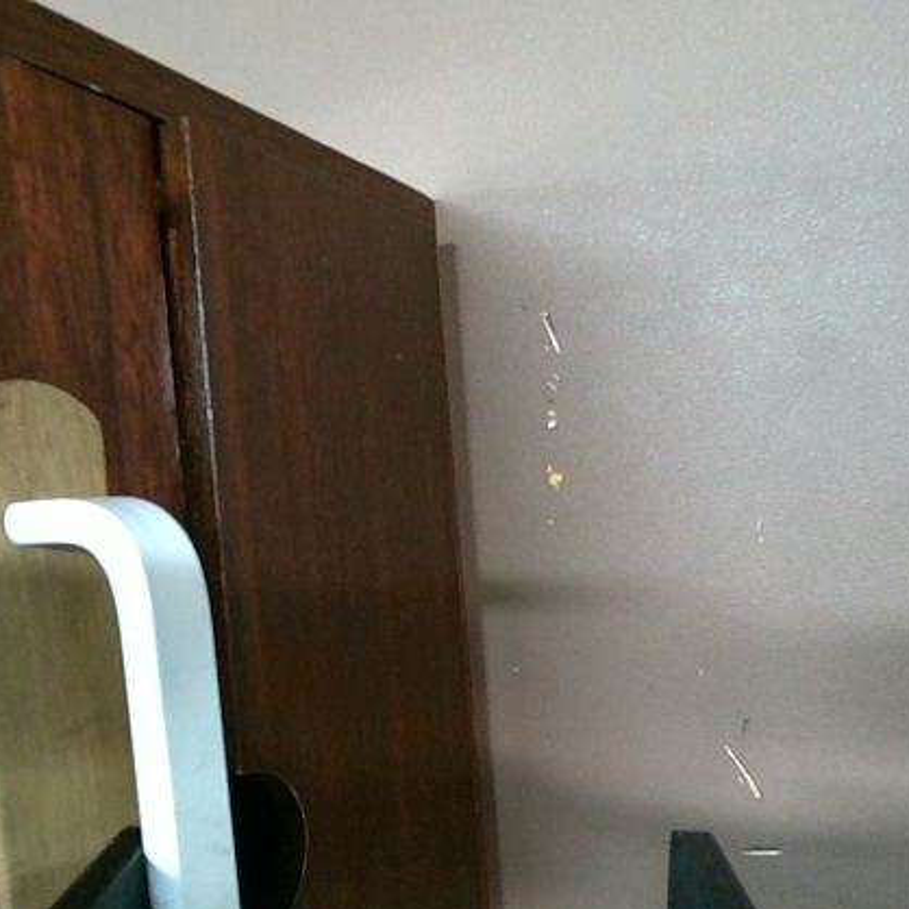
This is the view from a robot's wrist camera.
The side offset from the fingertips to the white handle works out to 41 mm left.
